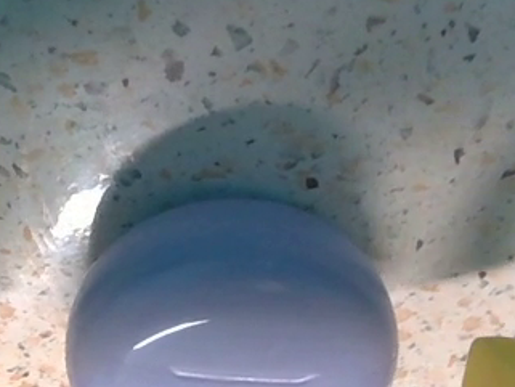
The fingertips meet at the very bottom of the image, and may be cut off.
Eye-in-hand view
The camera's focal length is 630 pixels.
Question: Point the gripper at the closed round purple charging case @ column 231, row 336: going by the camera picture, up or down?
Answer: up

